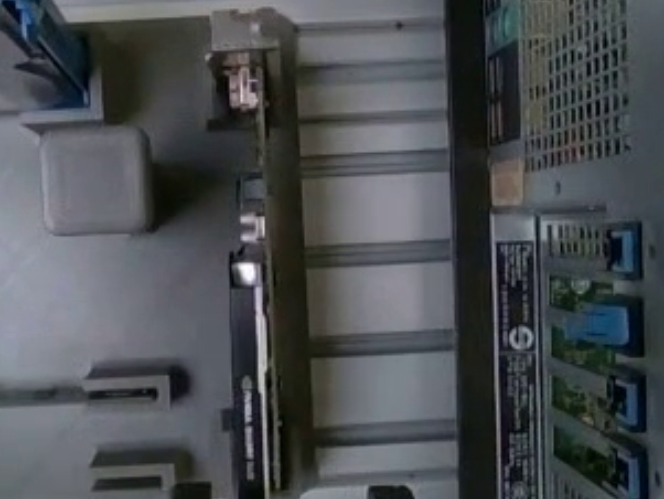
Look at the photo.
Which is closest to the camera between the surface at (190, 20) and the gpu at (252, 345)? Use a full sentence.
Depth-wise, of the surface at (190, 20) and the gpu at (252, 345), the nearer is the gpu at (252, 345).
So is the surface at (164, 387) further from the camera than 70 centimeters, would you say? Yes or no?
No.
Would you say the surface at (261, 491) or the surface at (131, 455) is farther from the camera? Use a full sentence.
Of the surface at (261, 491) and the surface at (131, 455), the one sitting further away is the surface at (131, 455).
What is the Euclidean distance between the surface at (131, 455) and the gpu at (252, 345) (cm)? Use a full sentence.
As the crow flies, the surface at (131, 455) to the gpu at (252, 345) is 9.9 centimeters.
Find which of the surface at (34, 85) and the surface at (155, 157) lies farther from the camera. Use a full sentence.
For the surface at (34, 85) versus the surface at (155, 157), the deeper object is the surface at (155, 157).
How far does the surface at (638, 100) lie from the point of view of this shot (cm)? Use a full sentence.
The surface at (638, 100) lies at roughly 24.0 centimeters from the camera.
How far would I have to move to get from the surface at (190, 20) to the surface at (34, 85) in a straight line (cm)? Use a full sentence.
In the real scene, the surface at (190, 20) and the surface at (34, 85) are separated by 8.7 centimeters, point to point.
